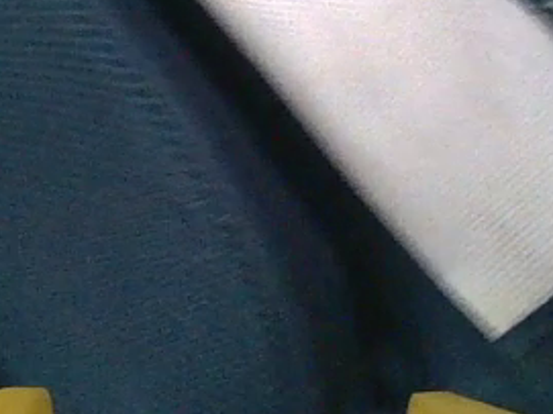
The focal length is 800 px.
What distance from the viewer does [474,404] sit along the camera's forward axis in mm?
88

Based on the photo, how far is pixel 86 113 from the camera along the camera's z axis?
5.19 inches

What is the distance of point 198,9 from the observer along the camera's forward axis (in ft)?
0.400

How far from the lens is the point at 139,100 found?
0.122 meters

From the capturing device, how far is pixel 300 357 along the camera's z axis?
0.365 feet

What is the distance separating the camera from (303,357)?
111 mm

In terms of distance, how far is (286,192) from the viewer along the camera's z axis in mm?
115

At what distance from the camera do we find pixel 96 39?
0.127m

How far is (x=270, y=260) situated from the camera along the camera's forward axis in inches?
4.35
